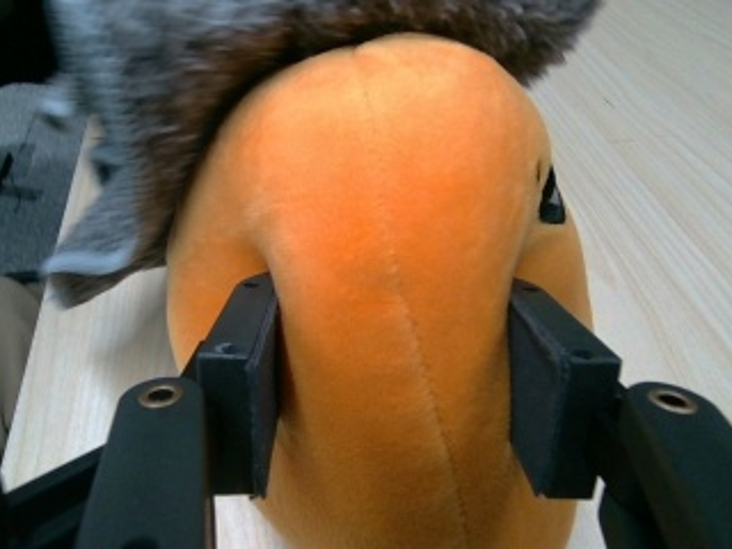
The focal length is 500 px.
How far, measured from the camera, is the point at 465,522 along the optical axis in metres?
0.08

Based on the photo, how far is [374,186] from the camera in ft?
0.27

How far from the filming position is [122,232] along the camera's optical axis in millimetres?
121

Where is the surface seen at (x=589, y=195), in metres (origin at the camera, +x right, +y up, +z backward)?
(0.124, 0.044, -0.285)

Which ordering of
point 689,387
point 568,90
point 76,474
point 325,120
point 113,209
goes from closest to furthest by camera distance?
point 76,474
point 325,120
point 113,209
point 689,387
point 568,90

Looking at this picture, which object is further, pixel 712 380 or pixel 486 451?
pixel 712 380

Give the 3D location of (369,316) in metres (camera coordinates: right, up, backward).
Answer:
(0.000, -0.007, -0.080)

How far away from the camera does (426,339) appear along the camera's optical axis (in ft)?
0.27

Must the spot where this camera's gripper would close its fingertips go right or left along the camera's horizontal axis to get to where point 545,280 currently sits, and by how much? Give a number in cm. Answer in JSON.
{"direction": "right", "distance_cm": 3.6}

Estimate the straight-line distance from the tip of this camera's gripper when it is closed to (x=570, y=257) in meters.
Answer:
0.05

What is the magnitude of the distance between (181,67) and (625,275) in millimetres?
222

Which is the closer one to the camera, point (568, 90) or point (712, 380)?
point (712, 380)

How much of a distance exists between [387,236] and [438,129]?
0.065 feet

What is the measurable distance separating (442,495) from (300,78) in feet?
0.25

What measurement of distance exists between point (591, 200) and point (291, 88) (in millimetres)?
239

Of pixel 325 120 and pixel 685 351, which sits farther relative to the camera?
pixel 685 351

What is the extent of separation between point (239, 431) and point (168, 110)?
76 mm

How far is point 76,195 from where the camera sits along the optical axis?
0.25m

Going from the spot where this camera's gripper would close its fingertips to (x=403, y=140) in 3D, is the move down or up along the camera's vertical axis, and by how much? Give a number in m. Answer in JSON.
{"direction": "up", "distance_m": 0.028}

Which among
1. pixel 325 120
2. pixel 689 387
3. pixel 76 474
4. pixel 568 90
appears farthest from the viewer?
pixel 568 90

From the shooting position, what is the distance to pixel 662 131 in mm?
335

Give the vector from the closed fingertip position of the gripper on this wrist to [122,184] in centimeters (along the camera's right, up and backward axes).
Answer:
(-6.3, 2.9, -0.9)

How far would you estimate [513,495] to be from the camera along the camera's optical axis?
8.8 cm

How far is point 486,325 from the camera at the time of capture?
0.08 meters

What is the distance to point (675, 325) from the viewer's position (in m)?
0.23

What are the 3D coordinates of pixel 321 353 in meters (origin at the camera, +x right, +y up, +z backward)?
(-0.007, -0.013, -0.081)

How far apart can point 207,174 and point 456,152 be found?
49mm
